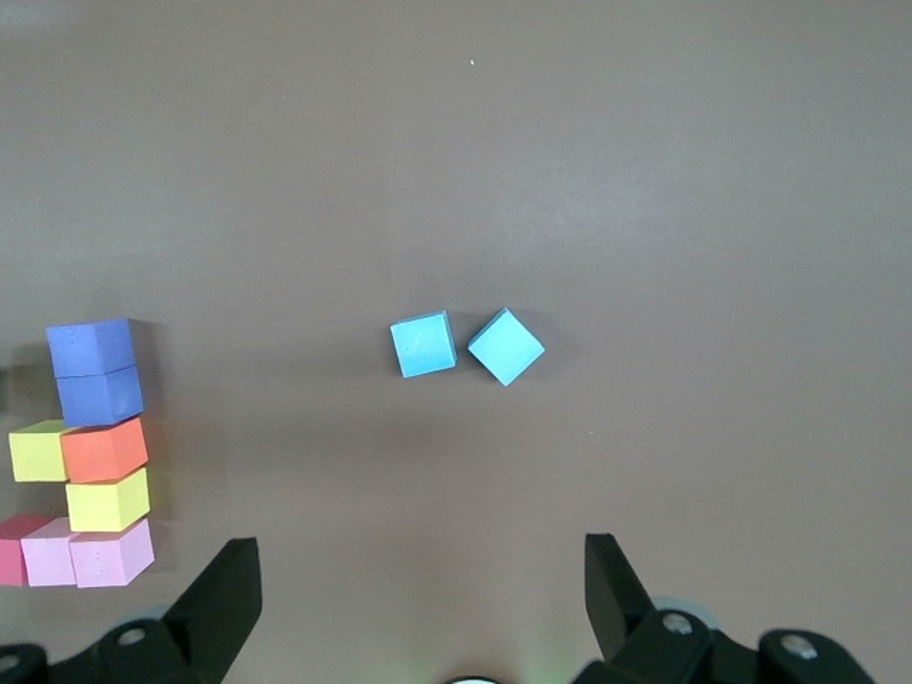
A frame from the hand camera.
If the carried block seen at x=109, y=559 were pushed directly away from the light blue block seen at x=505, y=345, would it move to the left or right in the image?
Left

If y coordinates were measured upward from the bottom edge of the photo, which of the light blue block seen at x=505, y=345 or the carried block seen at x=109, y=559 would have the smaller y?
The carried block

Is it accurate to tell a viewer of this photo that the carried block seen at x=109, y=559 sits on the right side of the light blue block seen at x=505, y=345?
No

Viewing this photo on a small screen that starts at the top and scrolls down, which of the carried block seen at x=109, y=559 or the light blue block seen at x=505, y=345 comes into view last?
The carried block

